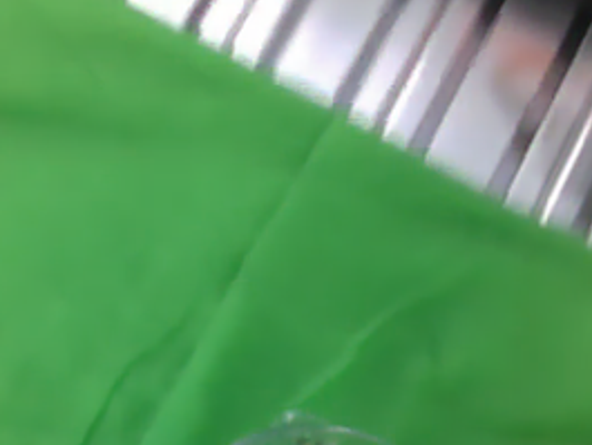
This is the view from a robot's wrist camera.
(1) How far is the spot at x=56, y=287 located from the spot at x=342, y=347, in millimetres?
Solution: I get 125 millimetres.
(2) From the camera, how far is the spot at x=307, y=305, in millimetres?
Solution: The depth is 436 millimetres.
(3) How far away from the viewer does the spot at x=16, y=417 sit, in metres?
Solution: The spot at x=16, y=417 sits about 0.407 metres away.
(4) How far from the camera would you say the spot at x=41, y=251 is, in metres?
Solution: It's roughly 0.429 metres from the lens.
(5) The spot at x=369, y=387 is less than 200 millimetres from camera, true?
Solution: No
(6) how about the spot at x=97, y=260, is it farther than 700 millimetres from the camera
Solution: No
